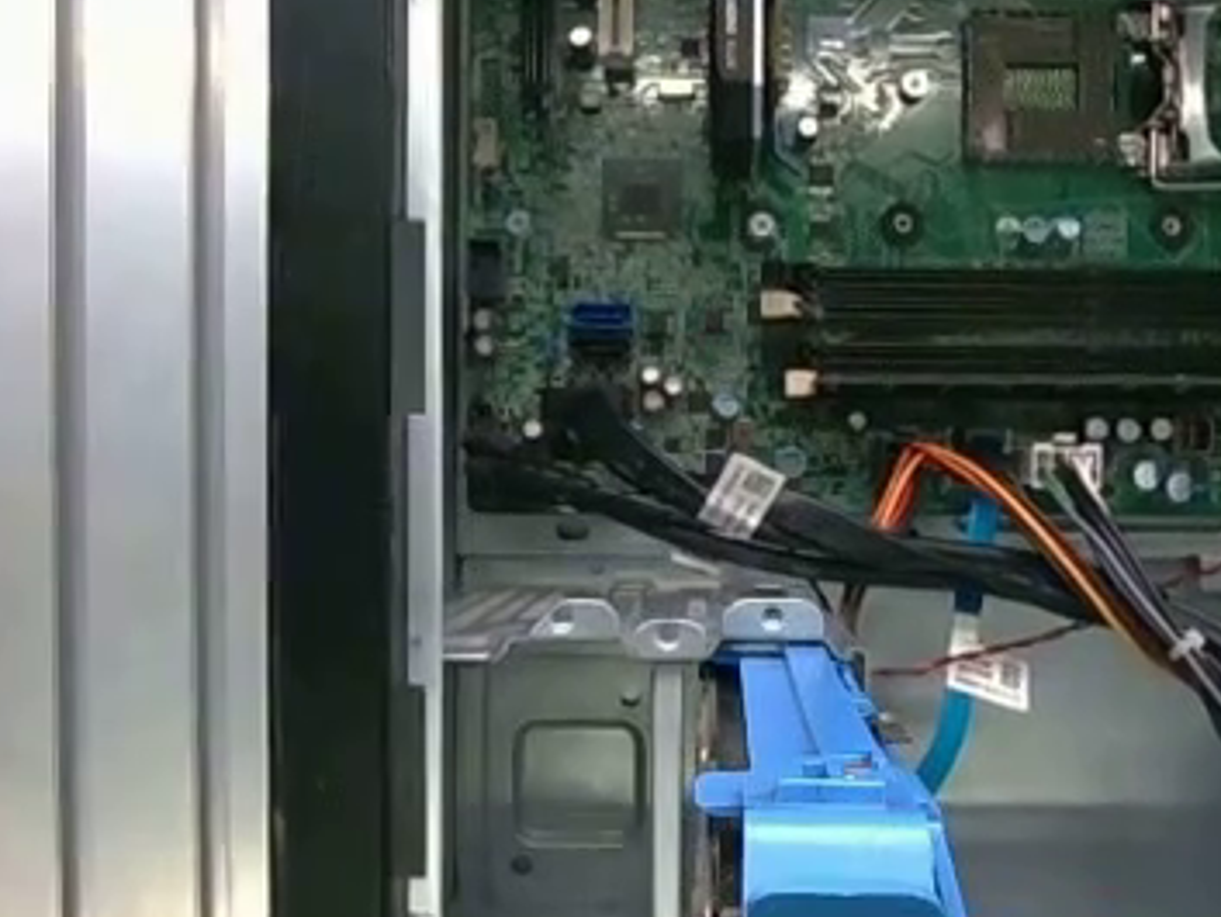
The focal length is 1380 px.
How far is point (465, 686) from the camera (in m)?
0.391
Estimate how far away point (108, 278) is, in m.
0.391
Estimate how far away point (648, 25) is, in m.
0.374
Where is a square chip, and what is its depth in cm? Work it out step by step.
Position in the image: (1035, 70)
Opposite edges: (966, 89), (1112, 89)
Size in the image = 1112 - 966 = 146 px
Physical size ≈ 4.0 cm
Depth = focal length × physical size / size in the image = 1380 × 4.0 / 146 = 37.8 cm
